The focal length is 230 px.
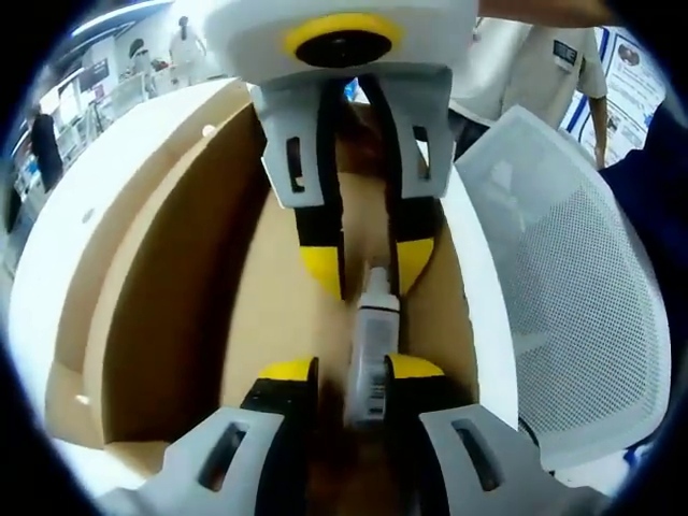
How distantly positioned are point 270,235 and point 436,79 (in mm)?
172

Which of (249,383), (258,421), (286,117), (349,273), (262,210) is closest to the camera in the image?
(258,421)

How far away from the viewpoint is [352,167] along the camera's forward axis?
0.244m

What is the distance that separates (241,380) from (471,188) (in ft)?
1.183

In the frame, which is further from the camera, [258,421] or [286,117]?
[286,117]

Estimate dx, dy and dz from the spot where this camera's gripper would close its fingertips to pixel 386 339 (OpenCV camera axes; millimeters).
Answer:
(22, -2, 1)

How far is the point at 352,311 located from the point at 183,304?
0.389 ft

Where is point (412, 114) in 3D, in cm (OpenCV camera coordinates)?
(2.5, -5.9, 7.9)

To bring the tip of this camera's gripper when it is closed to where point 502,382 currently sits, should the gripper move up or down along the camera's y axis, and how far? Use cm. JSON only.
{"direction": "down", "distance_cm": 6.1}

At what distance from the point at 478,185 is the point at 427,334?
0.274 meters

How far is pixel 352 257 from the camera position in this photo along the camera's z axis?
0.614ft

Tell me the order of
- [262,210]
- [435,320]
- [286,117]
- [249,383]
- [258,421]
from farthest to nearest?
[262,210] → [249,383] → [435,320] → [286,117] → [258,421]

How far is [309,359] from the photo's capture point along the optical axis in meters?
0.106

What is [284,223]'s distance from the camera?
20.0 centimetres

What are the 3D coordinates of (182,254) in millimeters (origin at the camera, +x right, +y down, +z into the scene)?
(-106, -1, 112)

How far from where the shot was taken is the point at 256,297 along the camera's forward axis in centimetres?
15.8

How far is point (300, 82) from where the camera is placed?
69 mm

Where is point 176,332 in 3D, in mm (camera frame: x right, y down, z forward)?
(-107, 47, 102)

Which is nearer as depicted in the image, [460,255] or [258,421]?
[258,421]

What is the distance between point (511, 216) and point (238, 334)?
321mm

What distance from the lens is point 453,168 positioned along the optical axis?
311 millimetres

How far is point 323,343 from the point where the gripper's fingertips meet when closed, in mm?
31

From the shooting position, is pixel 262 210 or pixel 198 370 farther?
pixel 262 210

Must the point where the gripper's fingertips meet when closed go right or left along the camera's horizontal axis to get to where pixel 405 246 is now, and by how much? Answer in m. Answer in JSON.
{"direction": "right", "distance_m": 0.030}

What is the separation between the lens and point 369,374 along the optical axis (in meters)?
0.111

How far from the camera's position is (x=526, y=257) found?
0.211 meters

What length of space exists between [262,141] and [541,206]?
337 millimetres
